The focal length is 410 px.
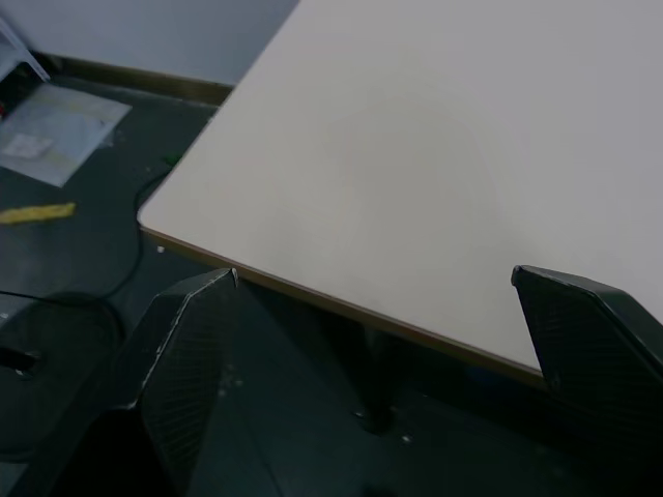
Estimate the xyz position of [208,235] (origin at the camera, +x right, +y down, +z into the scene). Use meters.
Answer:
(-0.069, -0.009, 0.235)

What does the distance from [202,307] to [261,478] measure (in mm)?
859

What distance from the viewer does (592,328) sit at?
72mm

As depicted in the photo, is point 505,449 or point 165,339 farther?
point 505,449

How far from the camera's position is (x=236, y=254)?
224 mm

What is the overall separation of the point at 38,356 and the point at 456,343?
1.024 metres

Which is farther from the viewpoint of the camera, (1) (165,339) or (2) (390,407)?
(2) (390,407)

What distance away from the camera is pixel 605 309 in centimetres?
7.0

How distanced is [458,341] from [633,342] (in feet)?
0.367

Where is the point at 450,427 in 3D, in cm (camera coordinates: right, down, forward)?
(23.8, 34.8, 80.6)

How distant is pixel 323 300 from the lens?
205mm

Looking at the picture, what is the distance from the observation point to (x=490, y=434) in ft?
2.613

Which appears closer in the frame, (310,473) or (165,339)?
(165,339)

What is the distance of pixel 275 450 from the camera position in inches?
32.35

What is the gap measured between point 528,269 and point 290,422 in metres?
0.826

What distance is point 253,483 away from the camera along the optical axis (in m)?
0.805

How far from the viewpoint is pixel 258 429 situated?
836mm
